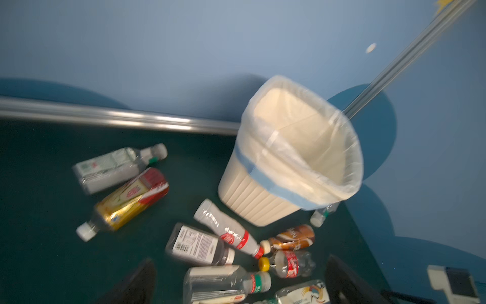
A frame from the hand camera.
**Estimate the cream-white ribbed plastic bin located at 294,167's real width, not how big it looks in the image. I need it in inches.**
Just about 9.1 in.

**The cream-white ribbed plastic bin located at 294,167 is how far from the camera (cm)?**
It's 28.2 cm away.

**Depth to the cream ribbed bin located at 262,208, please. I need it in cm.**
42.4 cm from the camera.

